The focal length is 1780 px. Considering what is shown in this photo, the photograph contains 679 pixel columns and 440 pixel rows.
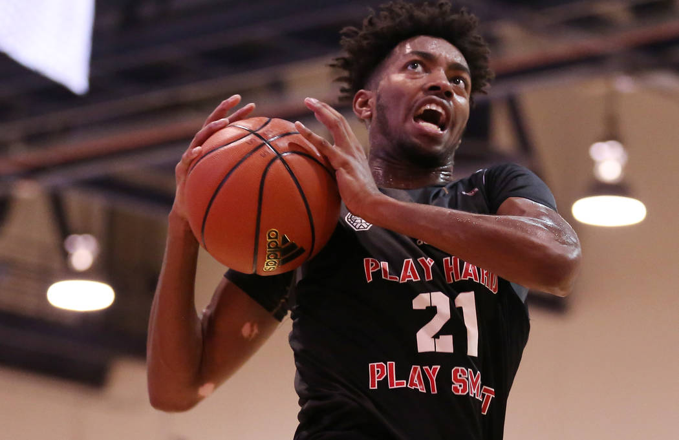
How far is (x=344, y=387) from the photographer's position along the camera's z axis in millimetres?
4379

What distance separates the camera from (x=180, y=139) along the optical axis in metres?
15.5

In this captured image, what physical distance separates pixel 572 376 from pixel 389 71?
45.0ft

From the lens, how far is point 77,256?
19.6m

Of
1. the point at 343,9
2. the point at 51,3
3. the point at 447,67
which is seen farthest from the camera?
the point at 343,9

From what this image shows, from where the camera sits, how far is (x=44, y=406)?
2341cm

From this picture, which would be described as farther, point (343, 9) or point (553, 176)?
point (553, 176)

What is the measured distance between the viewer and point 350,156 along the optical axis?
4715 millimetres

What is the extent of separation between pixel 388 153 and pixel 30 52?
14.9 ft

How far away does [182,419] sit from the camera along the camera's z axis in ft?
73.0

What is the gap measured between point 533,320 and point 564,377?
1218mm

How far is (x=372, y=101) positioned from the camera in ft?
19.2

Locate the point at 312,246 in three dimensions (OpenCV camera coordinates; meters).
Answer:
(-0.07, 0.07, 4.65)

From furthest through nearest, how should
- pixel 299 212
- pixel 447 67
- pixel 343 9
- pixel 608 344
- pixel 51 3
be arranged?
1. pixel 608 344
2. pixel 343 9
3. pixel 51 3
4. pixel 447 67
5. pixel 299 212

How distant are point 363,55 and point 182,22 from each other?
7505 mm

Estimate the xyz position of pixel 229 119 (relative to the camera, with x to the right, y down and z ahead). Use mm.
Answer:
(-307, -279, 4961)

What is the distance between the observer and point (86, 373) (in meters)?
24.2

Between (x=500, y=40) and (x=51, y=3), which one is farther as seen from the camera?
(x=500, y=40)

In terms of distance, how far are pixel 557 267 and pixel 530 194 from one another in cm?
43

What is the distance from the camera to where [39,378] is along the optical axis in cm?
2383

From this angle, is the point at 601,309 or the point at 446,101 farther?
the point at 601,309

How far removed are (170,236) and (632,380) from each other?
13.8m

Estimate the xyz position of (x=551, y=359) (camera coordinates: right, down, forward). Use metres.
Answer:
(2.32, 1.52, 19.47)
